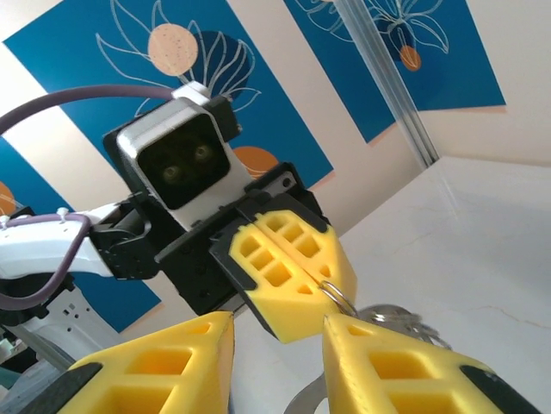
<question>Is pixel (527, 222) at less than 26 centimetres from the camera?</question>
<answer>No</answer>
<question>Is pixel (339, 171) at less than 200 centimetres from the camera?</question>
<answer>Yes</answer>
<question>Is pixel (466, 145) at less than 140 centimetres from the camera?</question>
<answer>Yes</answer>
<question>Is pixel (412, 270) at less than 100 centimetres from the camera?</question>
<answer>Yes</answer>
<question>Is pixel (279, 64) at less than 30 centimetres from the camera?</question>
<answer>No</answer>
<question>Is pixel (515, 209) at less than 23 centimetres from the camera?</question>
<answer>No</answer>
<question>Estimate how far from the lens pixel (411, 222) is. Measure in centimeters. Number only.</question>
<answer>70.9</answer>
